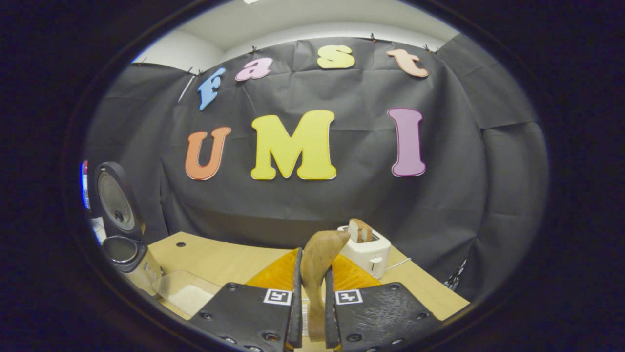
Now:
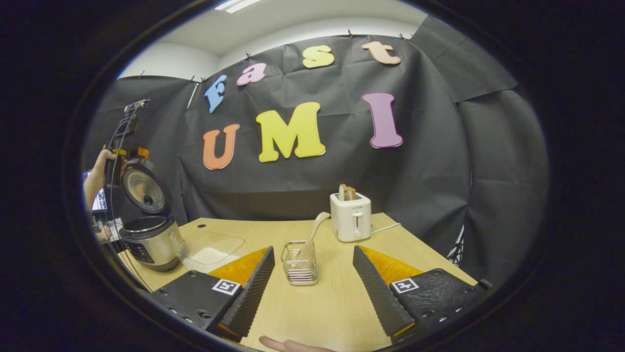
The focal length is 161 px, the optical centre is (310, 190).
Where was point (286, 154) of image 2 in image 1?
[286, 173]
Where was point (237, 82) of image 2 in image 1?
[236, 77]
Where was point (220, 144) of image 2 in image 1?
[206, 150]
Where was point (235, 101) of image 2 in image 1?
[230, 99]
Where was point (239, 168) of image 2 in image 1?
[226, 182]
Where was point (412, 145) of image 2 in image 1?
[432, 174]
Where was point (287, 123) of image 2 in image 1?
[290, 133]
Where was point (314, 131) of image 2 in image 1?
[324, 148]
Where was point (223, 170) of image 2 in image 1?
[207, 182]
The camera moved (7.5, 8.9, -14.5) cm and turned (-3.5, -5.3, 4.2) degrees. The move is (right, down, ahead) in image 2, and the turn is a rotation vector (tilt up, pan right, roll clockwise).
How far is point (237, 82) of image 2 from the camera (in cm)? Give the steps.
In image 1: (236, 77)
Lens distortion: too large to triangulate
Depth by eye ≈ 80.2 cm
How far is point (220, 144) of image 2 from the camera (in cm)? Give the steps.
In image 1: (206, 150)
Lens distortion: too large to triangulate
Depth by eye ≈ 87.3 cm
